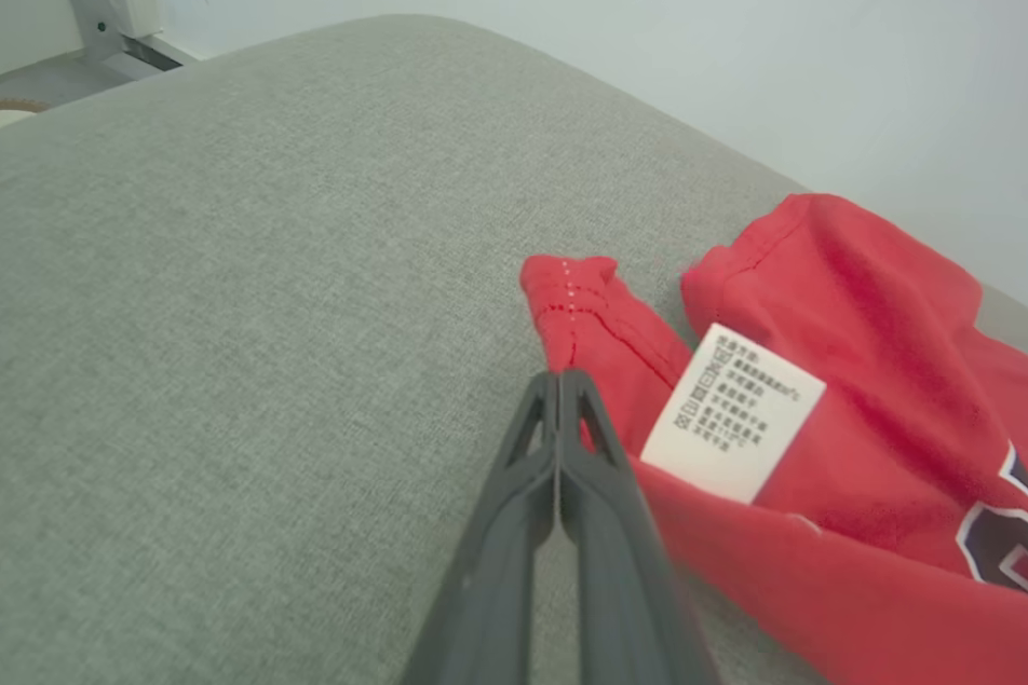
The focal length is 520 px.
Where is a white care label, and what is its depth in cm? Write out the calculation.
Location: (733, 414)
Edges: (696, 485), (770, 351)
Size in pixels = sqrt((770 - 696)^2 + (485 - 351)^2) = 153 px
True size: about 3.4 cm
Distance = focal length * true size / size in pixels = 520 * 3.4 / 153 = 11.6 cm
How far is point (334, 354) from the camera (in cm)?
17.3
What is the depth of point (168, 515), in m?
0.137
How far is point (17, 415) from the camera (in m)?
0.143
